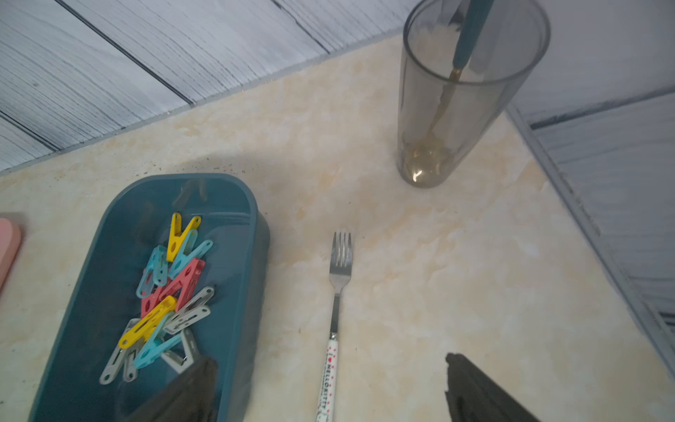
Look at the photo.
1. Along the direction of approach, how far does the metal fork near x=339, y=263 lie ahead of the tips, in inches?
5.6 inches
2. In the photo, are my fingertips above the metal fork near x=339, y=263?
no
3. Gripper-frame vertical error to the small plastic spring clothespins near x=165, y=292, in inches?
down: 3.8 inches
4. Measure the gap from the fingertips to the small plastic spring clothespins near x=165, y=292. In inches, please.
9.9 inches
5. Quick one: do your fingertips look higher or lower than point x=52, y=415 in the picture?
higher
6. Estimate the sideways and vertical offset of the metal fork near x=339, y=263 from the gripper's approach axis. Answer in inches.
right: 0.2 inches, then down: 2.4 inches
